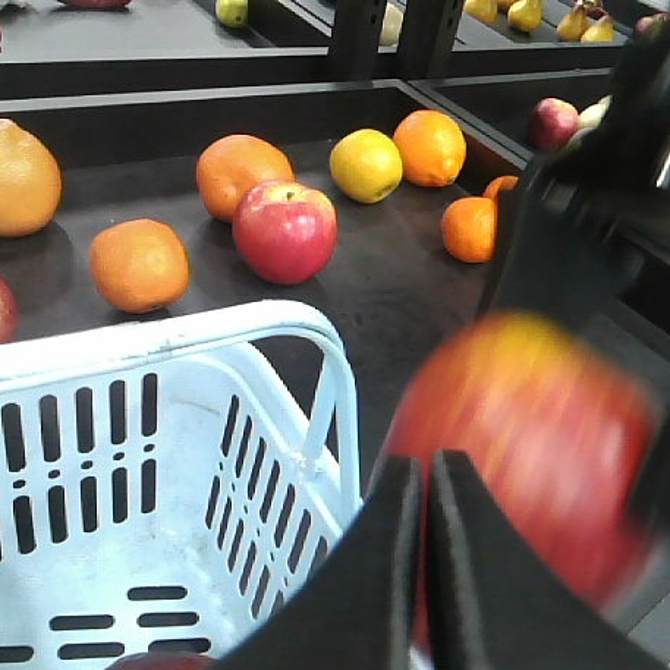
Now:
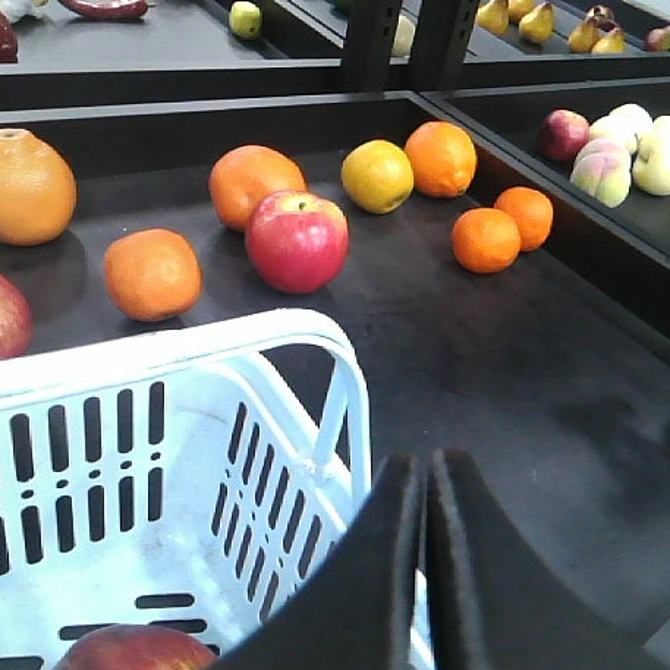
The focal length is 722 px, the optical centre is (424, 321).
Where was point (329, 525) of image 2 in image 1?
[318, 520]
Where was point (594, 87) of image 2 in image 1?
[583, 75]
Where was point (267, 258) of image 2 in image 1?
[255, 248]
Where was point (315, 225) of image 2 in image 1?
[303, 214]
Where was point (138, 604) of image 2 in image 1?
[130, 596]
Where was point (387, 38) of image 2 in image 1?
[375, 26]
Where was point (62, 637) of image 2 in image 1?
[53, 627]
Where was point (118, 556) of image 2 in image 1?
[111, 547]
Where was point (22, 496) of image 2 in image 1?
[14, 485]
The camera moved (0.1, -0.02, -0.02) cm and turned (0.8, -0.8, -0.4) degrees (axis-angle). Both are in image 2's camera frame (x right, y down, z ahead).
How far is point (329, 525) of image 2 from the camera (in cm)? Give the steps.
Same point in image 1: (318, 520)
Lens distortion: small
With the camera's turn undone = (318, 520) rotated by (-0.8, 0.8, 0.4) degrees = (326, 530)
Disparity in y = 530 - 525 = 5 px, too small to triangulate
Estimated depth ≈ 35.0 cm
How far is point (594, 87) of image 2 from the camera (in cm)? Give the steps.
Same point in image 1: (583, 75)
Lens distortion: small
With the camera's turn undone = (583, 75) rotated by (-0.8, 0.8, 0.4) degrees = (595, 87)
Disparity in x = 595 - 594 = 1 px, too small to triangulate
Estimated depth ≈ 126.1 cm
